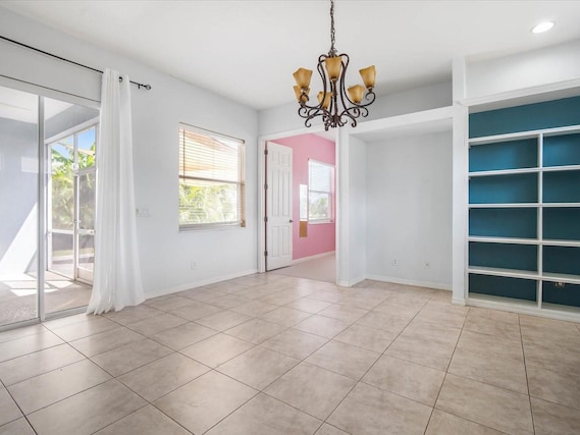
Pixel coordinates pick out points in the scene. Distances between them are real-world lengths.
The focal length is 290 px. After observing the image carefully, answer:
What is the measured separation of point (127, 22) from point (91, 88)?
3.01 ft

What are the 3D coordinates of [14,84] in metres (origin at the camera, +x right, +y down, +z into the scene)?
(-2.71, -1.32, 2.95)

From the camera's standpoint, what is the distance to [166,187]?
4193 millimetres

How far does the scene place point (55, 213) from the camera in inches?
143

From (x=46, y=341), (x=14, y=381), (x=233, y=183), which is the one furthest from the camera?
(x=233, y=183)

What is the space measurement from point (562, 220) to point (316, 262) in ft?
14.7

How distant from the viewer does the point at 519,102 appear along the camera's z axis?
3.36 m

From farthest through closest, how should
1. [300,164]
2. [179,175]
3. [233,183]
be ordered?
1. [300,164]
2. [233,183]
3. [179,175]

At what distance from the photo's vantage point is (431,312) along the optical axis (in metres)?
3.35

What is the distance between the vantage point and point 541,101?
3.32 metres

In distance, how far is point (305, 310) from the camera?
11.4ft

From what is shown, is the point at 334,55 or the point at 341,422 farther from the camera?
the point at 334,55

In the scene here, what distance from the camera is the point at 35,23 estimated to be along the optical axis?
301 cm

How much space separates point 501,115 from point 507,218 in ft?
4.31

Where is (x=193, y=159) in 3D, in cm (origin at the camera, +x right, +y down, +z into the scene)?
(-154, -93, 467)

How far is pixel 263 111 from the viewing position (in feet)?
18.3

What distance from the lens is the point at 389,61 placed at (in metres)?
3.62

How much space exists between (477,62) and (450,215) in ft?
6.69

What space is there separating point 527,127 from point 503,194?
2.73 feet

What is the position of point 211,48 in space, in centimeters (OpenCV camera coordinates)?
(-92, -200, 345)

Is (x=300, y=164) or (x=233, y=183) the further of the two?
(x=300, y=164)

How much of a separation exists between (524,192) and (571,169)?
54 cm

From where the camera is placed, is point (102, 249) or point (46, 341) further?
point (102, 249)
